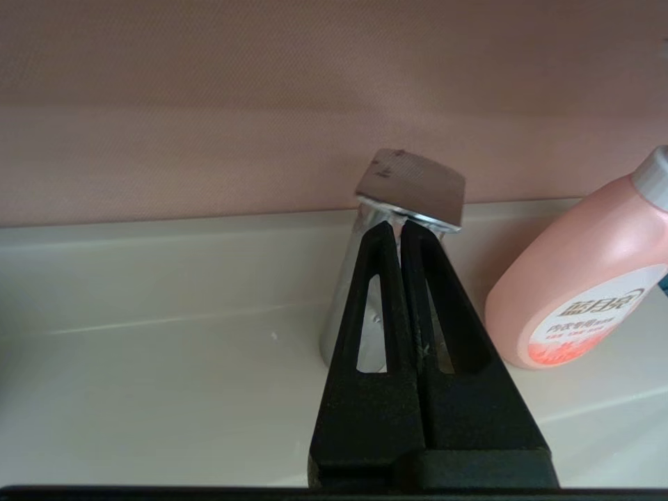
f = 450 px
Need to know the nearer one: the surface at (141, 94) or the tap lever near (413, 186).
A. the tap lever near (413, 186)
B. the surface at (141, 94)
A
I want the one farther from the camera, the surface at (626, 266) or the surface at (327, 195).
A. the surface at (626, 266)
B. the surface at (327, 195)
B
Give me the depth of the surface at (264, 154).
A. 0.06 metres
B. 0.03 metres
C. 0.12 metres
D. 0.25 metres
D
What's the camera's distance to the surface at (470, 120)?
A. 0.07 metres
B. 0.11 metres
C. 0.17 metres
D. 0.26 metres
D
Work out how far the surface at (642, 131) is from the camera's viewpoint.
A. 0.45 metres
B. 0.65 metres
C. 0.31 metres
C
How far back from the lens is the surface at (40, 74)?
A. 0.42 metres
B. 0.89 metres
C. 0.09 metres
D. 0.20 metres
D
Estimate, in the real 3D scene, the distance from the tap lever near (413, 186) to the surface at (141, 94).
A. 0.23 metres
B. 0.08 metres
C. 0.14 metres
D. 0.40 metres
C
